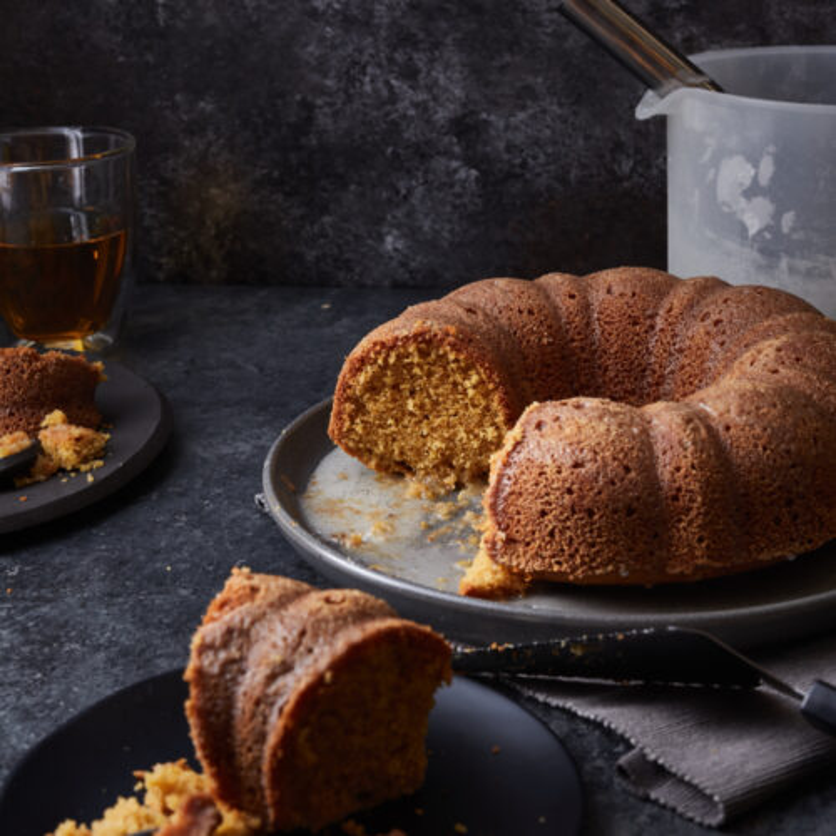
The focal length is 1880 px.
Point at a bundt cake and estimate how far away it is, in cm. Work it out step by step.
Pixel: (310, 701)
Opposite edges: (193, 654), (423, 744)
Size in the image = sqrt((423 - 193)**2 + (744 - 654)**2) = 247 px
True size ~ 8.5 cm
Distance from the camera = focal length * true size / size in the image = 1880 * 8.5 / 247 = 64.7 cm
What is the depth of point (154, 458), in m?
0.940
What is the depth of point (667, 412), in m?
0.795
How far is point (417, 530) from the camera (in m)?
0.849
